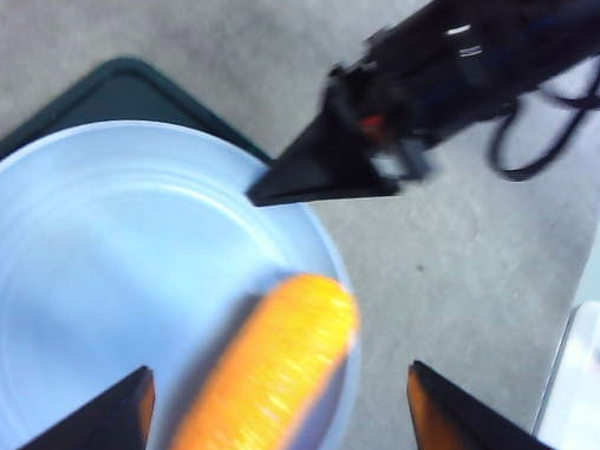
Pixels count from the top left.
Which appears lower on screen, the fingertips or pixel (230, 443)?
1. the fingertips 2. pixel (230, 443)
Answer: 2. pixel (230, 443)
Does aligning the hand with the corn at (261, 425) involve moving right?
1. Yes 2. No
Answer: 2. No
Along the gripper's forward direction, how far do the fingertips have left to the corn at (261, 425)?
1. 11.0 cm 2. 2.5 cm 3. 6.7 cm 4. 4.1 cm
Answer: 1. 11.0 cm
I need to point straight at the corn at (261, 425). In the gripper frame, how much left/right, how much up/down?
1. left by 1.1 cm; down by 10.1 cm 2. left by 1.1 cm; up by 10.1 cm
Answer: 1. left by 1.1 cm; down by 10.1 cm
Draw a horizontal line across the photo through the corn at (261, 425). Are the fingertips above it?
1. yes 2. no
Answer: 1. yes
